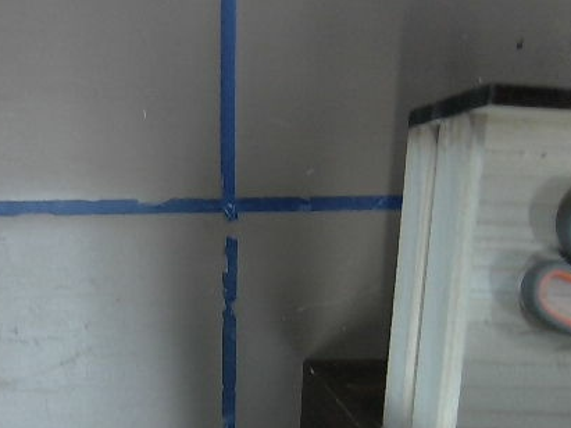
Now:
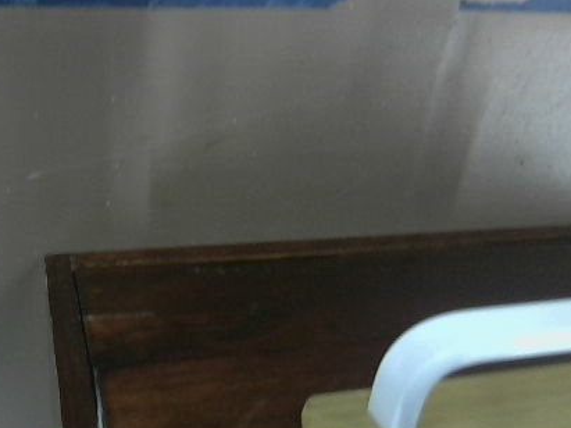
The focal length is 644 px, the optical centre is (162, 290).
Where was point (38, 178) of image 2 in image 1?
[303, 310]
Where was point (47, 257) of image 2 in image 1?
[305, 362]
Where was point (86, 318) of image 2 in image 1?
[346, 387]
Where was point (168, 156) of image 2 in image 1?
[384, 297]
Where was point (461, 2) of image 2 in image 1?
hidden
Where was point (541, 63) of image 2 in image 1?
out of view
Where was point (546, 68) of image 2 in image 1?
out of view
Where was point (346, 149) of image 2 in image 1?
hidden
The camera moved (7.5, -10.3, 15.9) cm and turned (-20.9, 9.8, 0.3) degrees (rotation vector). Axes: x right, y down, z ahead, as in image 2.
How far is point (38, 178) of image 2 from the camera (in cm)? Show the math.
Match in image 1: (303, 310)
Lens distortion: small
Without the rotation = (303, 310) rotated by (20.9, -9.8, -0.3) degrees = (194, 68)
Parallax in x = 194 - 38 = 156 px
Pixels from centre = 194 - 162 = 32 px
Depth = (focal length · move right - pixels from centre · move ahead) / parallax = (644 · 7.5 - 32 · 15.9) / 156 = (4830 - 508.8) / 156 = 4321.2 / 156 = 27.7 cm
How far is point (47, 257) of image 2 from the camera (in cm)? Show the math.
Match in image 1: (305, 362)
Lens distortion: small
Without the rotation = (305, 362) rotated by (20.9, -9.8, -0.3) degrees = (193, 123)
Parallax in x = 193 - 47 = 146 px
Pixels from centre = 193 - 162 = 31 px
Depth = (focal length · move right - pixels from centre · move ahead) / parallax = (644 · 7.5 - 31 · 15.9) / 146 = (4830 - 492.9) / 146 = 4337.1 / 146 = 29.7 cm
